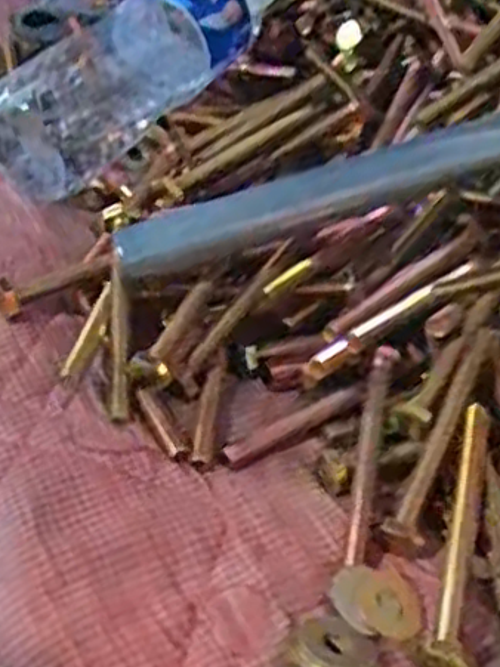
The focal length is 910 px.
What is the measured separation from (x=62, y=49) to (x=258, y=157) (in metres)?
0.118

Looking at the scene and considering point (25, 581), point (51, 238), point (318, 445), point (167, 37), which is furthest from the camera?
point (167, 37)

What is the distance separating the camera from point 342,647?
28.7 centimetres

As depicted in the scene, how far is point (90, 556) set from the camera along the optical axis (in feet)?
0.986

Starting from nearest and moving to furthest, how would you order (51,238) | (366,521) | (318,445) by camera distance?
(366,521), (318,445), (51,238)

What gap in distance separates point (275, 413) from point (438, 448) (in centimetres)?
6.5

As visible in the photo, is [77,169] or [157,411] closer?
[157,411]

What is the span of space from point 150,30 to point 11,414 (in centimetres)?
26.3

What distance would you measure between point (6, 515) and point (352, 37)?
0.357 meters

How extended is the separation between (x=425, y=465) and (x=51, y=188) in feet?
0.749

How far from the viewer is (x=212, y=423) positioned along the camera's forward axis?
1.177 feet

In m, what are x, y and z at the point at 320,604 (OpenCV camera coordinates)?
(0.023, 0.090, 0.303)

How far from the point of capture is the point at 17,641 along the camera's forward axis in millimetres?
278

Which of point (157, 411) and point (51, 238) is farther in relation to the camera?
point (51, 238)

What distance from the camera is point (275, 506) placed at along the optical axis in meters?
0.337

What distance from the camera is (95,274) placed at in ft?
1.300

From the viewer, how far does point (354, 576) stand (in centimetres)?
31.2

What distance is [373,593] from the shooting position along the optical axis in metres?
0.309

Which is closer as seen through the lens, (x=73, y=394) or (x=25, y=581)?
(x=25, y=581)

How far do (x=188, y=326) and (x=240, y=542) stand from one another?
0.099 m

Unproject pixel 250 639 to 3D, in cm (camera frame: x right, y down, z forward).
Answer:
(0.0, 9.9, 29.2)

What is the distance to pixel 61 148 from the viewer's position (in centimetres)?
44.8

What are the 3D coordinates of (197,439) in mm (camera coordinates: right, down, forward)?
(-20, 41, 351)
